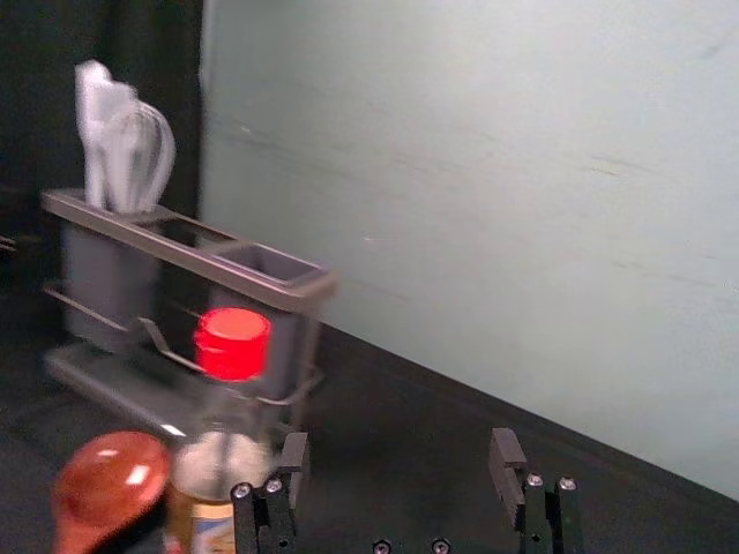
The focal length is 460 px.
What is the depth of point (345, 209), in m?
0.881
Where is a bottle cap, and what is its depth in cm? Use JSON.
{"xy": [232, 335], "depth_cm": 19.3}
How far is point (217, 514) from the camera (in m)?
0.224
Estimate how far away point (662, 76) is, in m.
0.629
